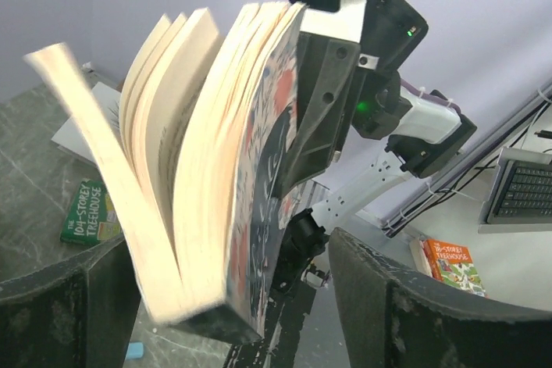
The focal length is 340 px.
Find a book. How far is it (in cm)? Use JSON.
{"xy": [443, 258], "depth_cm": 89.9}
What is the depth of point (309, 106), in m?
0.231
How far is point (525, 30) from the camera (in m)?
0.612
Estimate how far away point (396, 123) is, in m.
0.379
